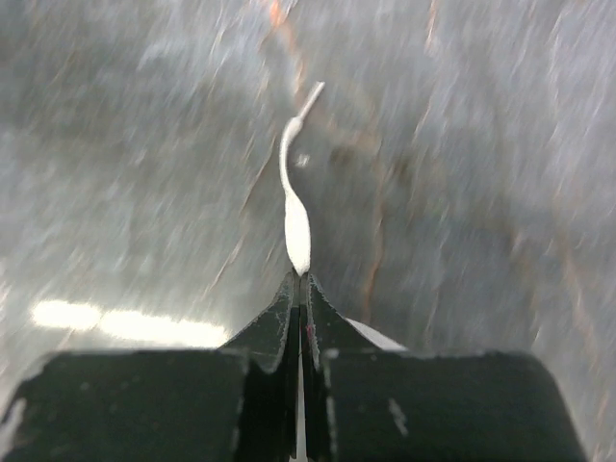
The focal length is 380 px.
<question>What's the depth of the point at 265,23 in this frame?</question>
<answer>It's roughly 15.4 cm from the lens.</answer>
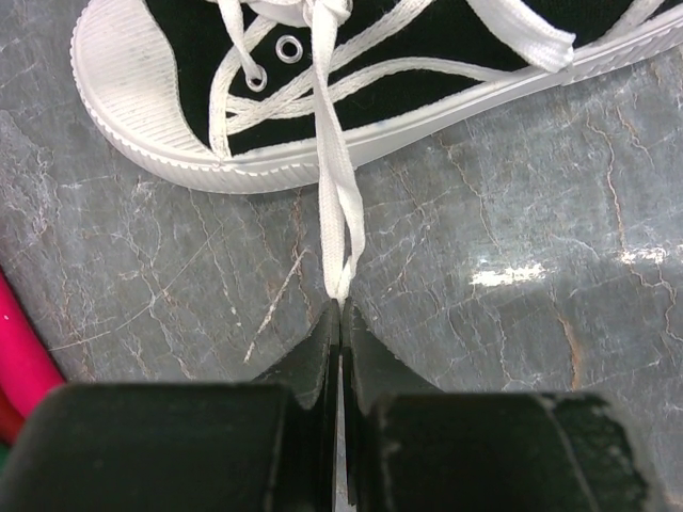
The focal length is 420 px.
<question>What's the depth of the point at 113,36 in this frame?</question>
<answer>It's roughly 15.4 cm from the lens.</answer>
